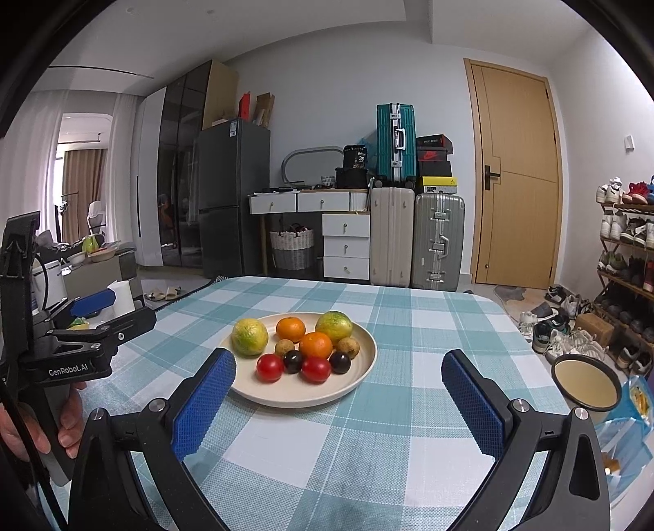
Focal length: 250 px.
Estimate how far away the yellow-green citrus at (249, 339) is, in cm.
35.4
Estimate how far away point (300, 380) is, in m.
0.304
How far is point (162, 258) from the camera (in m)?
3.331
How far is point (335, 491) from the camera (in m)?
0.156
